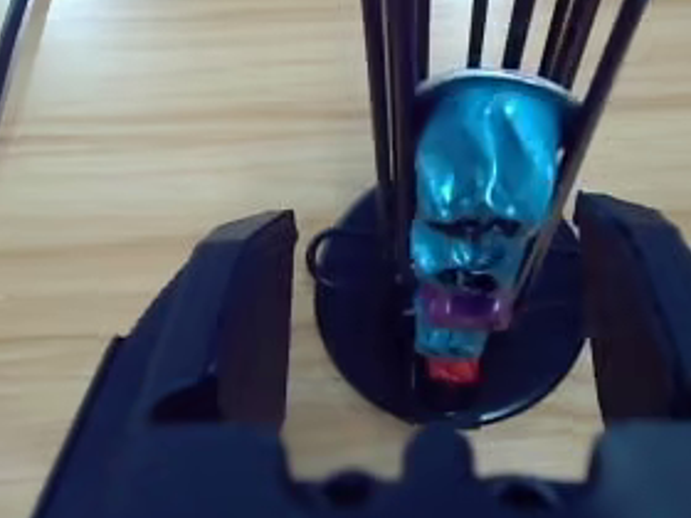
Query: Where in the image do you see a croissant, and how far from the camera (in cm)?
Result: No croissant in this image
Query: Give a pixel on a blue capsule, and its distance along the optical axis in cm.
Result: (477, 183), 13.1cm
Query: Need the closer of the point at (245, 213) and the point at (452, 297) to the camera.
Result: The point at (452, 297)
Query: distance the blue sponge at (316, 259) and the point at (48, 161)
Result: Not visible
